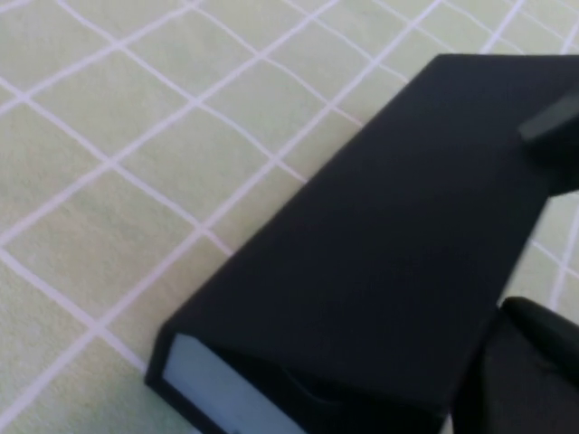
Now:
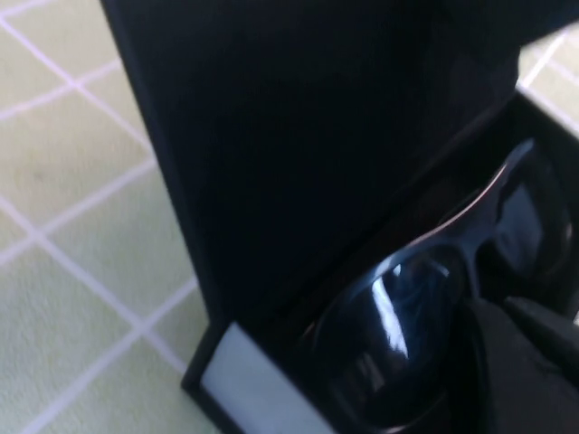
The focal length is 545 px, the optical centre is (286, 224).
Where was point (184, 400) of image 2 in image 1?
[140, 391]
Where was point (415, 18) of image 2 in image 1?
moved
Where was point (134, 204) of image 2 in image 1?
[87, 206]
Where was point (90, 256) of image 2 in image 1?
[45, 260]
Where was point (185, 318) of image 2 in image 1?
[140, 314]
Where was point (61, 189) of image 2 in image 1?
[13, 196]
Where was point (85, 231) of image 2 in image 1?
[39, 236]
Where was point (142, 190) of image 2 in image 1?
[95, 191]
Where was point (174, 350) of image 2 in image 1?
[129, 345]
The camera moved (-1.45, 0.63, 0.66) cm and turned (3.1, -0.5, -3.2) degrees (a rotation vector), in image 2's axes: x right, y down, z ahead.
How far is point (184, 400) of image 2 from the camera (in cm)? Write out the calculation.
Match in image 1: (140, 391)
Lens distortion: small
With the camera's turn undone = (140, 391) rotated by (-3.1, 0.5, 3.2) degrees = (132, 415)
Disparity in x = 132 − 184 = -52 px
Pixels from centre = 132 − 286 = -154 px
Depth = (focal length × move right − pixels from centre × move ahead) / disparity = (545 × (-1.45) − (-154) × 0.66) / (-52) = (-790.25 − (-101.64)) / (-52) = -688.61 / (-52) = 13.2 cm
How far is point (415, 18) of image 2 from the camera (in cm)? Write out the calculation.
Match in image 1: it moved, so can't triangulate
Estimated depth ≈ 12.8 cm
